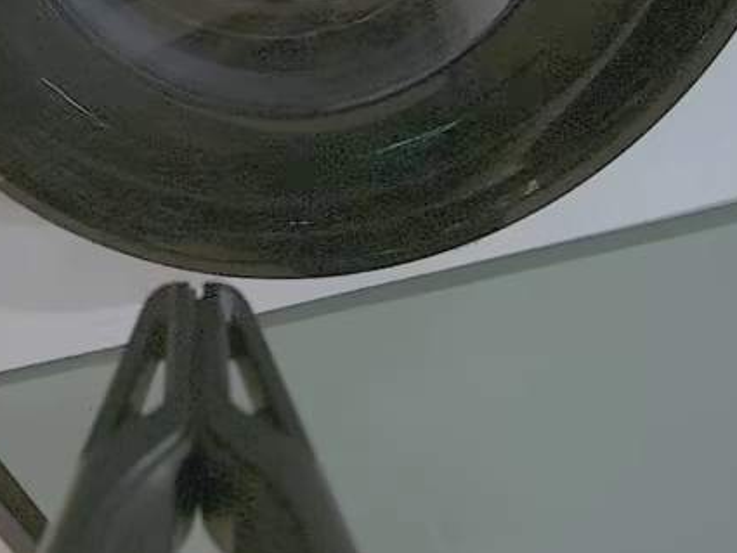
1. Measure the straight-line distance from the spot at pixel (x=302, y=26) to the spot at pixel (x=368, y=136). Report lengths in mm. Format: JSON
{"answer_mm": 74}
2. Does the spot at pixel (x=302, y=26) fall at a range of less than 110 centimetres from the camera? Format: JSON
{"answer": true}
